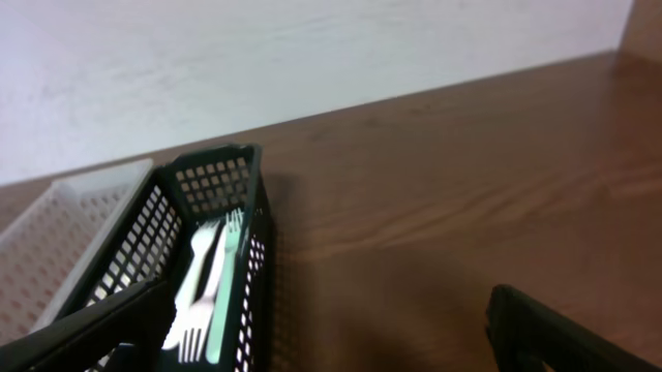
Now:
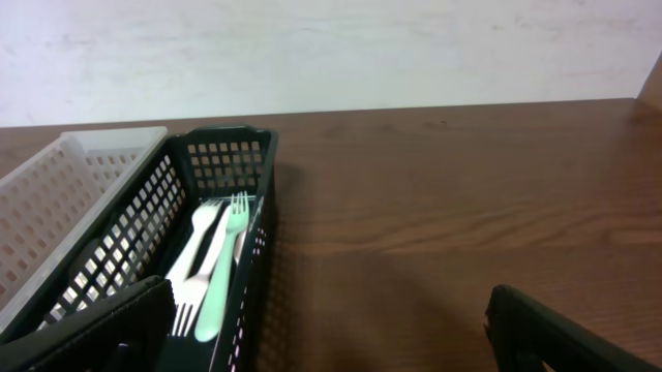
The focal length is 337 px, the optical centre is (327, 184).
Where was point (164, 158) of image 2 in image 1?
[154, 189]
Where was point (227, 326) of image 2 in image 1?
[228, 340]
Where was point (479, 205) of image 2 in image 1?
[472, 183]
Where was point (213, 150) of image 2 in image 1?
[201, 173]
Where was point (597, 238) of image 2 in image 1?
[594, 196]
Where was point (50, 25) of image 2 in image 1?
[29, 79]
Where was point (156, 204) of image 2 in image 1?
[152, 235]
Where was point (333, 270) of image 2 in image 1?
[336, 271]
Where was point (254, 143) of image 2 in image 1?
[240, 159]
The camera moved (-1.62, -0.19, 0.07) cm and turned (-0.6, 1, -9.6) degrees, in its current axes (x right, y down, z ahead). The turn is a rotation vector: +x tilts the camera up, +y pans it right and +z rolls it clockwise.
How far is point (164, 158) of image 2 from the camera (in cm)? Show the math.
In image 1: (154, 189)
Lens distortion: small
With the camera's turn undone = (154, 189) rotated by (0.6, -1, 9.6) degrees = (148, 156)
Shift in x = 148 - 164 = -16 px
Pixels from centre = 148 - 327 = -179 px
Depth = (focal length · move right - pixels from centre · move ahead) / shift = (337 · (-1.62) - (-179) · 0.07) / (-16) = (-545.94 - (-12.53)) / (-16) = -533.41 / (-16) = 33.3 cm
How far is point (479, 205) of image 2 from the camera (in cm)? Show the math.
In image 1: (472, 183)
Lens distortion: small
With the camera's turn undone = (472, 183) rotated by (0.6, -1, 9.6) degrees = (464, 203)
Shift in x = 464 - 479 = -15 px
Pixels from centre = 464 - 327 = 137 px
Depth = (focal length · move right - pixels from centre · move ahead) / shift = (337 · (-1.62) - 137 · 0.07) / (-15) = (-545.94 - 9.59) / (-15) = -555.53 / (-15) = 37.0 cm
